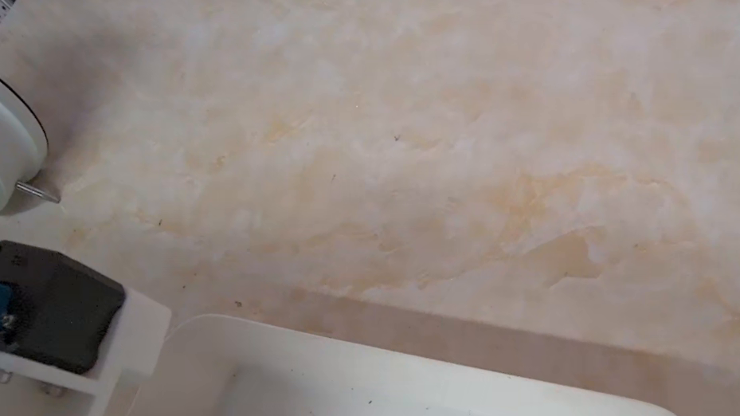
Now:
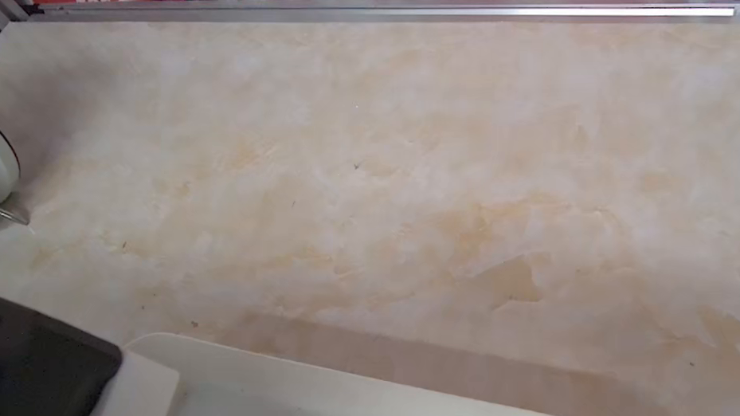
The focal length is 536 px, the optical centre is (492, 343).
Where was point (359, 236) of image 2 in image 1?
[403, 211]
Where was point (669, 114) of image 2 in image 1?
[727, 78]
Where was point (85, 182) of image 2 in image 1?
[115, 158]
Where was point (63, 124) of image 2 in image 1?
[87, 98]
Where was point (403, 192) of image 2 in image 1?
[447, 164]
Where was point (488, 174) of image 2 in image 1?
[536, 145]
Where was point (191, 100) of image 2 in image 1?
[218, 70]
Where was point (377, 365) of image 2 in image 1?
[429, 345]
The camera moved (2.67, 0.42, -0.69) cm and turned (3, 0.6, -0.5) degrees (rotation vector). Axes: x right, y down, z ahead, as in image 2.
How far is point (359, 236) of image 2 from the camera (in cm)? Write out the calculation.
In image 1: (403, 211)
Lens distortion: small, but non-square pixels can throw off triangulation
Estimated depth ≈ 34.1 cm
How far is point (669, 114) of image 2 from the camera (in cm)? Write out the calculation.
In image 1: (727, 78)
Lens distortion: small, but non-square pixels can throw off triangulation
Estimated depth ≈ 33.2 cm
